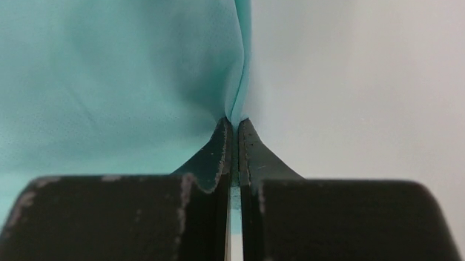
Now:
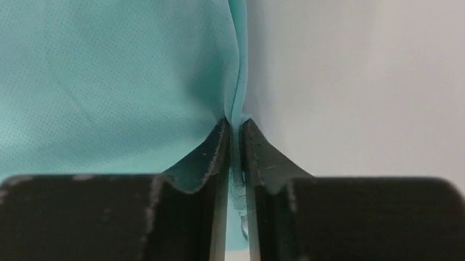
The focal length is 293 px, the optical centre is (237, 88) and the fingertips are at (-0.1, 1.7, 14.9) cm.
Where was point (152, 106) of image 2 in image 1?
[154, 106]
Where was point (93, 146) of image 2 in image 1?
[93, 145]
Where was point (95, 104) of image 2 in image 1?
[96, 103]
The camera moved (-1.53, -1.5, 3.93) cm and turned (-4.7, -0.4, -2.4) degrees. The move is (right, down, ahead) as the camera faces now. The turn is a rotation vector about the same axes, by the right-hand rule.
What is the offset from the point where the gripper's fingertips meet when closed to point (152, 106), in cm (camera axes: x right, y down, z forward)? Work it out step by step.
Same point in image 1: (154, 106)
Lens distortion: small
Without the rotation = (154, 106) rotated by (4.7, 0.4, 2.4) degrees = (156, 79)
Disparity in y = 79 - 106 = -27 px
Pixels from centre = 79 - 88 = -9 px
Depth = (focal length × move down - pixels from centre × move ahead) / disparity = (293 × (-1.5) - (-9) × 3.93) / (-27) = (-439.5 - (-35.37)) / (-27) = -404.13 / (-27) = 15.0 cm
Right of the camera = (x - centre x) × depth / focal length = (152 - 237) × 15.0 / 293 = -4.4 cm
Down from the camera = (y - centre y) × depth / focal length = (106 - 88) × 15.0 / 293 = 0.9 cm
From the fingertips = (right, down, depth) - fingertips = (-4.4, 0.9, 15.0) - (-0.1, 1.7, 14.9) = (-4.3, -0.8, 0.1) cm
Would closing now pinch that exact spot? maybe
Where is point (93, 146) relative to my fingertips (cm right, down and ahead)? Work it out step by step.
Same point in image 1: (93, 145)
Lens distortion: small
Without the rotation = (93, 145) rotated by (4.7, 0.4, 2.4) degrees = (95, 114)
Disparity in y = 114 - 146 = -32 px
Pixels from centre = 114 - 88 = 26 px
Depth = (focal length × move down - pixels from centre × move ahead) / disparity = (293 × (-1.5) - 26 × 3.93) / (-32) = (-439.5 - 102.18) / (-32) = -541.68 / (-32) = 16.9 cm
Right of the camera = (x - centre x) × depth / focal length = (93 - 237) × 16.9 / 293 = -8.3 cm
Down from the camera = (y - centre y) × depth / focal length = (146 - 88) × 16.9 / 293 = 3.3 cm
From the fingertips = (right, down, depth) - fingertips = (-8.3, 3.3, 16.9) - (-0.1, 1.7, 14.9) = (-8.2, 1.6, 2.0) cm
Would closing now pinch that exact spot? no
